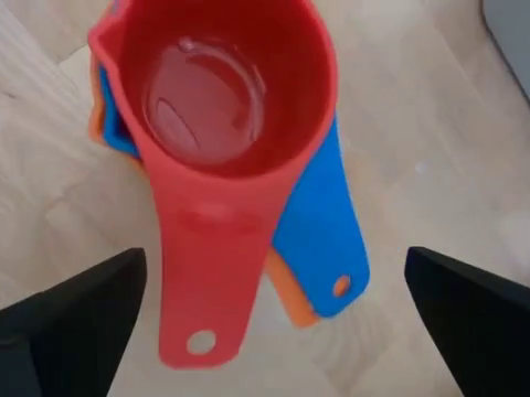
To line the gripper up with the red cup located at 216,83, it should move 1.9 centimetres left and 5.0 centimetres up.
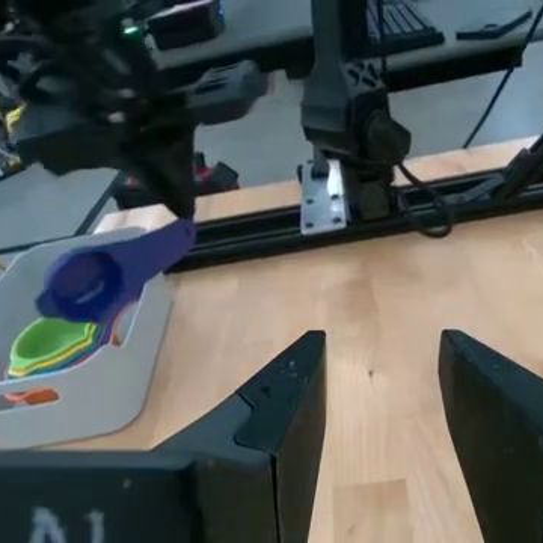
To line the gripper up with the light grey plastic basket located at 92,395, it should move 18.9 centimetres left and 14.8 centimetres down.
